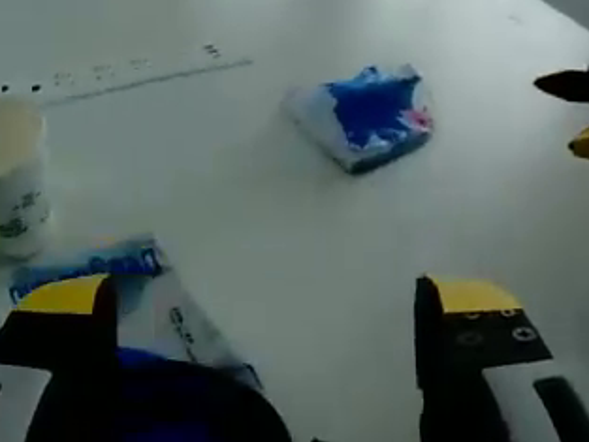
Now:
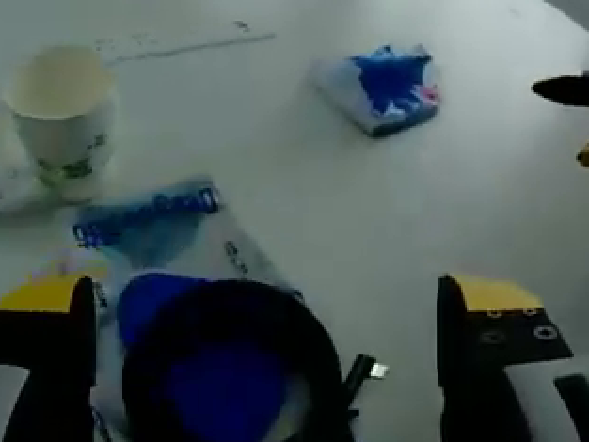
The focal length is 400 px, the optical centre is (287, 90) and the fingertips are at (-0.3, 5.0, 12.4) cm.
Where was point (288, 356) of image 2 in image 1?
out of view
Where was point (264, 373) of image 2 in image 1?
out of view
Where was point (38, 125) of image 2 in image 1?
out of view
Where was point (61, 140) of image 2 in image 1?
out of view
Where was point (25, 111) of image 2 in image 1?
out of view
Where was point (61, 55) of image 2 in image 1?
out of view
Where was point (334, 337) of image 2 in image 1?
[287, 419]
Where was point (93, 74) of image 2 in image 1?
[21, 128]
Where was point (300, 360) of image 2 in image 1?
[245, 441]
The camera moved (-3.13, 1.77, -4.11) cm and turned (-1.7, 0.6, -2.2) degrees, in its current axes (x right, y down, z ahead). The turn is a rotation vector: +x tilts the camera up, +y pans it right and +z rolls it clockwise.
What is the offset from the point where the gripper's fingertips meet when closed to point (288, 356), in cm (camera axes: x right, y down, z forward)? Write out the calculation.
Match in image 1: out of view, so can't triangulate
Estimated depth ≈ 18.1 cm
Right of the camera ≈ 0.1 cm
Down from the camera ≈ 14.3 cm
Offset = (right, down, depth) − fingertips = (0.1, 14.3, 18.1) − (-0.3, 5.0, 12.4) = (0.4, 9.3, 5.7) cm
Between the fingers? no
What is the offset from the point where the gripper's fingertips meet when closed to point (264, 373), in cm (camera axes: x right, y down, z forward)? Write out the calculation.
Match in image 1: out of view, so can't triangulate
Estimated depth ≈ 17.1 cm
Right of the camera ≈ -1.2 cm
Down from the camera ≈ 14.8 cm
Offset = (right, down, depth) − fingertips = (-1.2, 14.8, 17.1) − (-0.3, 5.0, 12.4) = (-0.9, 9.8, 4.7) cm
Between the fingers? no
